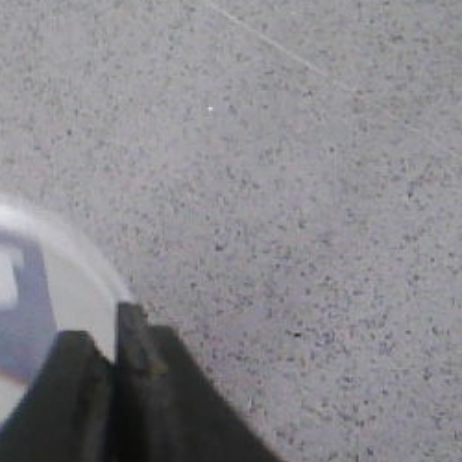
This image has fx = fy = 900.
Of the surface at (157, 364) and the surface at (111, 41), the surface at (157, 364) is higher.
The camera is 35.0 centimetres above the floor.
